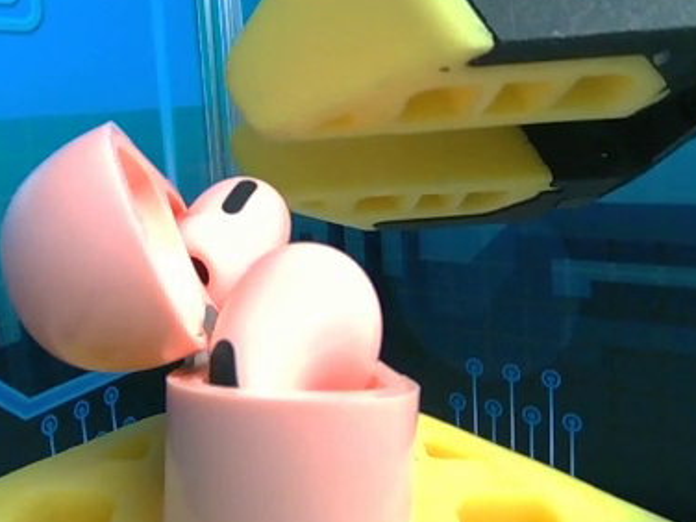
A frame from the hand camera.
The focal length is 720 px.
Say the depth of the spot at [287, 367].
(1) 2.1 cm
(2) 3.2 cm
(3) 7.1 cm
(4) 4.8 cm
3

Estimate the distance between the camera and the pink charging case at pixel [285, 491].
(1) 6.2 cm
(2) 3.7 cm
1

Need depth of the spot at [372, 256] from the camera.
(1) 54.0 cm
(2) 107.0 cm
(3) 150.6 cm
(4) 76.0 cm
4

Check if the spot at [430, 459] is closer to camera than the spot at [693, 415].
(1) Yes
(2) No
1

